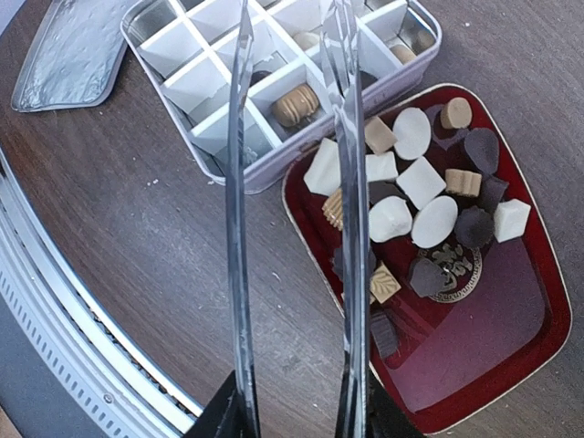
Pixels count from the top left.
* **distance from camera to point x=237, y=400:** 71 millimetres.
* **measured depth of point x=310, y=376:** 218 millimetres.
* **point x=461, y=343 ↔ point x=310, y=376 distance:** 121 millimetres.
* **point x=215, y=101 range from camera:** 230 millimetres.
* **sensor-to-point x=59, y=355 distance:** 239 millimetres.
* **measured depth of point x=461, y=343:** 205 millimetres.
